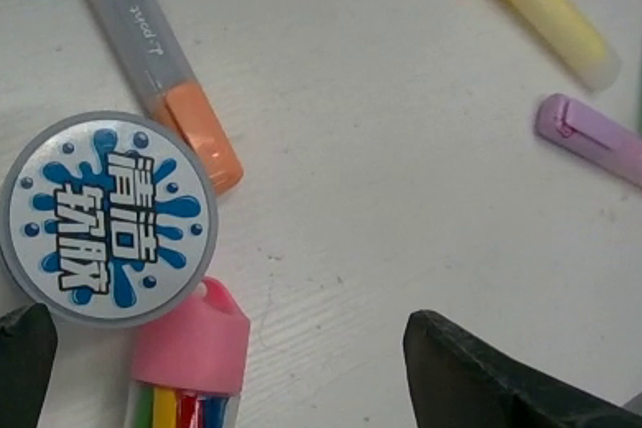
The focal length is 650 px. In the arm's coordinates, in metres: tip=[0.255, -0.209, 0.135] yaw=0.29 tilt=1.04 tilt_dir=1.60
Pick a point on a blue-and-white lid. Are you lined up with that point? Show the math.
Blue-and-white lid: pixel (109, 216)
Where the gripper would land, going straight down: (166, 321)
Error right in the picture ≈ -0.018 m
Error up in the picture ≈ 0.030 m
Picture right, in the arm's axes = (cos(yaw), sin(yaw)) = (cos(0.29), sin(0.29)) = (0.958, 0.286)
Picture up, in the arm's axes = (-sin(yaw), cos(yaw)) = (-0.286, 0.958)
Move = error right × picture right + error up × picture up = -0.018 × (0.958, 0.286) + 0.030 × (-0.286, 0.958) = (-0.026, 0.024) m
Target = tip + move = (0.255, -0.209) + (-0.026, 0.024) = (0.229, -0.185) m
Distance to move = √((-0.026)² + 0.024²) = 0.035 m
Lined up (within 0.02 m)? 0.035 ≥ 0.02, so no
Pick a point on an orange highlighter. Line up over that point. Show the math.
Orange highlighter: pixel (155, 46)
Where the gripper would land, going straight down: (166, 321)
Error right in the picture ≈ 0.009 m
Error up in the picture ≈ 0.106 m
Picture right, in the arm's axes = (cos(yaw), sin(yaw)) = (cos(0.29), sin(0.29)) = (0.958, 0.286)
Picture up, in the arm's axes = (-sin(yaw), cos(yaw)) = (-0.286, 0.958)
Move = error right × picture right + error up × picture up = 0.009 × (0.958, 0.286) + 0.106 × (-0.286, 0.958) = (-0.022, 0.104) m
Target = tip + move = (0.255, -0.209) + (-0.022, 0.104) = (0.233, -0.105) m
Distance to move = √((-0.022)² + 0.104²) = 0.106 m
Lined up already (within 0.02 m)? 0.106 ≥ 0.02, so no
